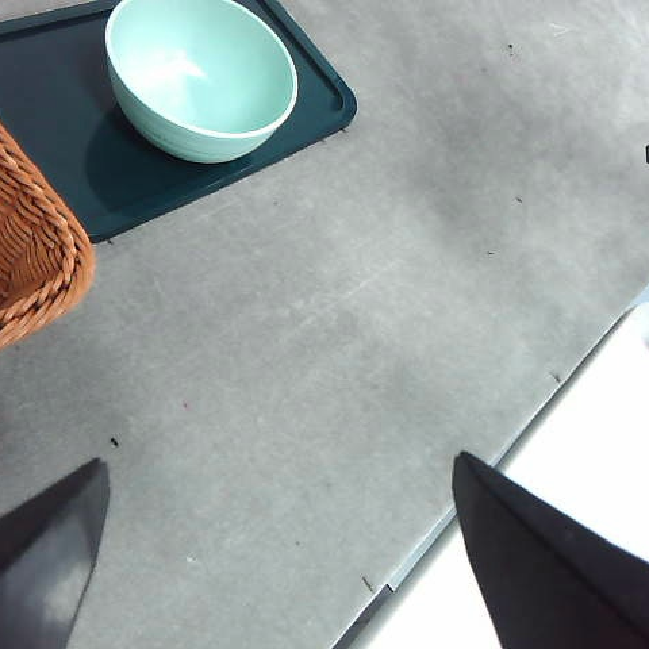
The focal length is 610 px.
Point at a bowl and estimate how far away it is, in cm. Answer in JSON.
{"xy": [202, 73], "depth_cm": 43.9}
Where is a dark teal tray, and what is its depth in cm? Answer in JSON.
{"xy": [37, 66], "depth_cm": 40.1}
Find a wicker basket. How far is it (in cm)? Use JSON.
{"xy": [0, 253], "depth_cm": 32.2}
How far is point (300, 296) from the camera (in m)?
0.41
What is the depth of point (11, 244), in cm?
31.5
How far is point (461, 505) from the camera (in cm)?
11.6
